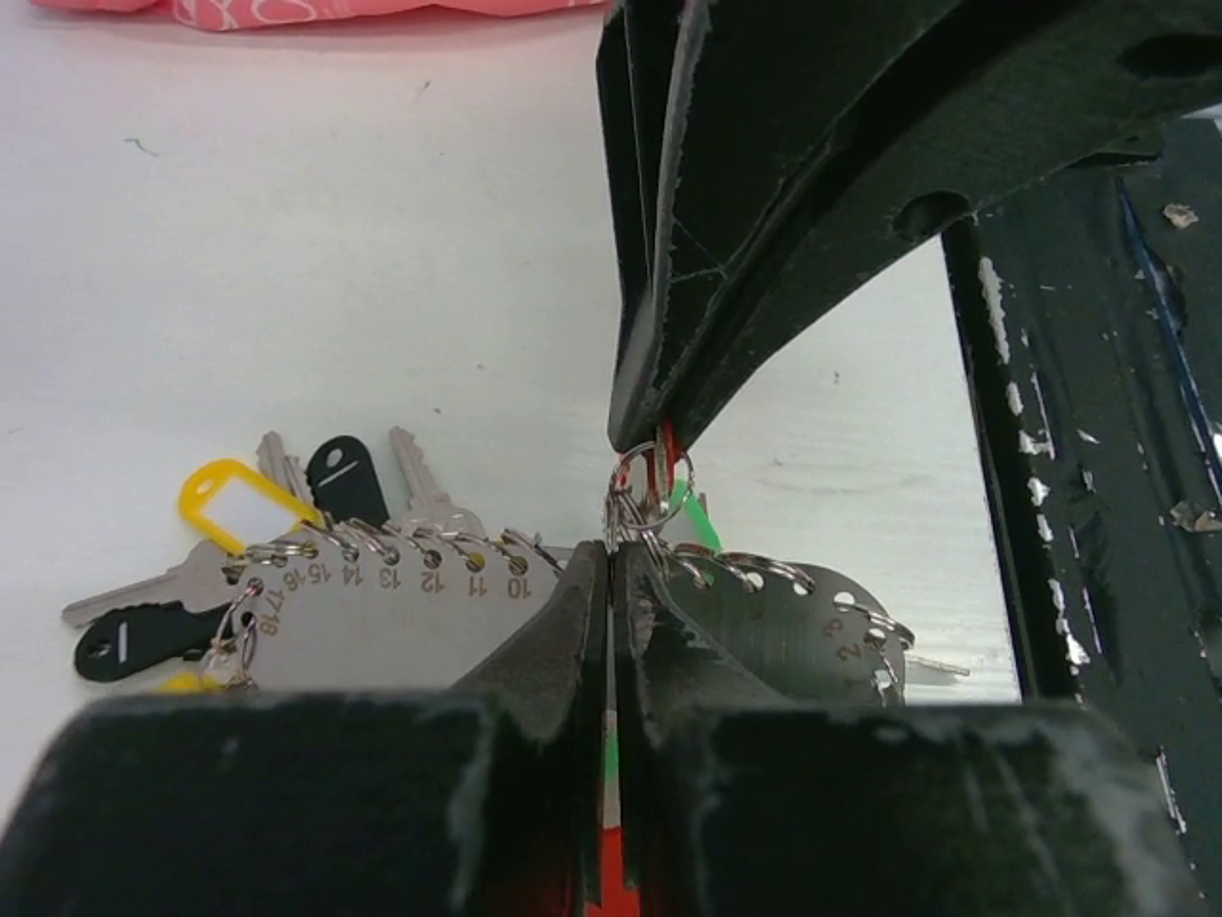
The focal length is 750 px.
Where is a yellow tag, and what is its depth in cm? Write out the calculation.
Position in the image: (226, 497)
Edges: (223, 547), (266, 479)
Size in pixels = sqrt((266 - 223)^2 + (547 - 479)^2) = 80 px
True size ≈ 2.3 cm
Distance = focal length * true size / size in pixels = 750 * 2.3 / 80 = 21.6 cm
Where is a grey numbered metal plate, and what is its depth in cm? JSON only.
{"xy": [799, 640], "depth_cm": 14.5}
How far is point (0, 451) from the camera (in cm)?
22.0
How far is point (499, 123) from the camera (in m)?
0.30
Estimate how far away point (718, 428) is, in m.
0.23
